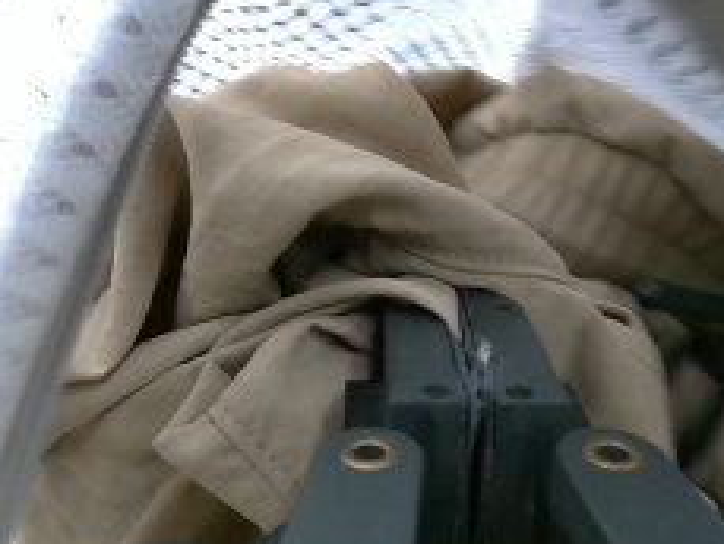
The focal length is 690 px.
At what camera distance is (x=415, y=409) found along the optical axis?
7.7 centimetres

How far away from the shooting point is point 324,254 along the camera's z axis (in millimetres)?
101

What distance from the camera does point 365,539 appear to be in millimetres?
57

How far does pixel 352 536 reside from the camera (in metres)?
0.06

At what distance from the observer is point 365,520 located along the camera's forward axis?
0.06 metres

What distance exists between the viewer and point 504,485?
77 mm
